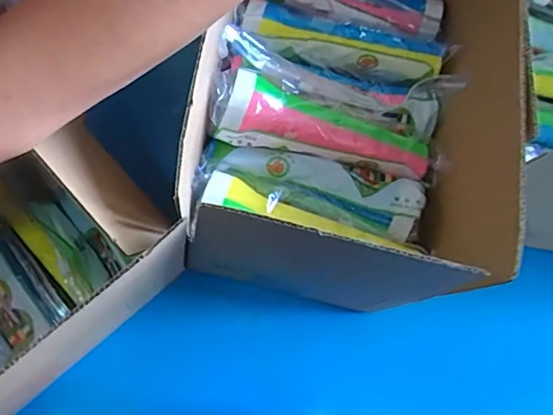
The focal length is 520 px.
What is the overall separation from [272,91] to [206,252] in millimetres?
130

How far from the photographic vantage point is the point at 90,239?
0.409 meters

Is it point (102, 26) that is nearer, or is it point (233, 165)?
point (102, 26)

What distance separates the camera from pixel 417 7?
0.452 metres

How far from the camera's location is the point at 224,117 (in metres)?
0.380

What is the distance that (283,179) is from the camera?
0.395 m

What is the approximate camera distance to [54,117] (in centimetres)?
26.7

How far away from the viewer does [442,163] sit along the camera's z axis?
41.2cm

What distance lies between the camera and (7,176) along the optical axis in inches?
15.56

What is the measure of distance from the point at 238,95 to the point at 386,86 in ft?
0.421

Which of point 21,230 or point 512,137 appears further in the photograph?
point 21,230

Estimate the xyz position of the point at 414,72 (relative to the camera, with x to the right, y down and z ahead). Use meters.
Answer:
(0.108, -0.109, 0.433)

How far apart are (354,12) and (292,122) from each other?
0.414ft

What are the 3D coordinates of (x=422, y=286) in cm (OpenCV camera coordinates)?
(8.9, 4.8, 34.6)

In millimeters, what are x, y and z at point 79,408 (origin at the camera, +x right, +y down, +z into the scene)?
(-160, 162, 414)

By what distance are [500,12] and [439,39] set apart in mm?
57

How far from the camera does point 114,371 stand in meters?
0.429

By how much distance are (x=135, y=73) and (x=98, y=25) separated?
0.149 ft

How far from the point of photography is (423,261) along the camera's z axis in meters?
0.296

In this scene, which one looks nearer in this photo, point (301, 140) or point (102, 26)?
point (102, 26)

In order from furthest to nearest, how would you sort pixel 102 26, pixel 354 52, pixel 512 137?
pixel 354 52
pixel 512 137
pixel 102 26

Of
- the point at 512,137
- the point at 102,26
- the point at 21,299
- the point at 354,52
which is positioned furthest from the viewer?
the point at 354,52

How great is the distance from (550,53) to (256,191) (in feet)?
0.969
